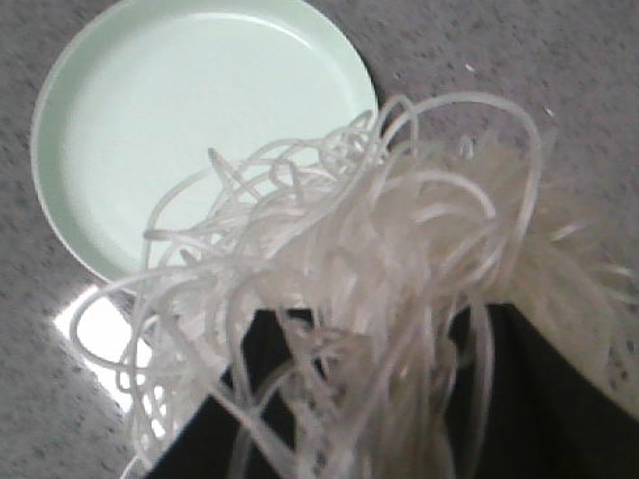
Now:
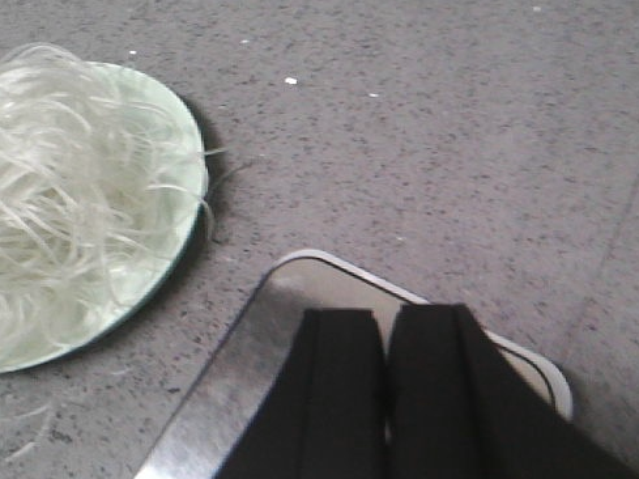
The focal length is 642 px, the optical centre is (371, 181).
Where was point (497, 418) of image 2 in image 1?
on the gripper
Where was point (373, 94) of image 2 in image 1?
[551, 113]
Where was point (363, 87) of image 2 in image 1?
[544, 101]
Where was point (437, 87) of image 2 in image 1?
[618, 126]
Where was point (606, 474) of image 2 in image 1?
on the gripper
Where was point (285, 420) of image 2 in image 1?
on the gripper
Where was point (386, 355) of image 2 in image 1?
on the gripper
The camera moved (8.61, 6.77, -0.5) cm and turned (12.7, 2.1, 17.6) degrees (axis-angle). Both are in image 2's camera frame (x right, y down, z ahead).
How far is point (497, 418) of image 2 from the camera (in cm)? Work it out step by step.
Same point in image 1: it moves with the camera, so can't triangulate
Depth ≈ 8.5 cm
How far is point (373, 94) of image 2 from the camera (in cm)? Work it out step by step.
Same point in image 1: (551, 113)
Lens distortion: small
Without the rotation = (551, 113) rotated by (-12.7, -2.1, -17.6) degrees = (518, 207)
Disparity in x = 518 - 373 = 145 px
Pixels from centre = 518 - 371 = 147 px
Depth = (focal length · move right - pixels from centre · move ahead) / disparity = (642 · 8.61 - 147 · (-0.5)) / 145 = (5527.62 - (-73.5)) / 145 = 5601.12 / 145 = 38.6 cm
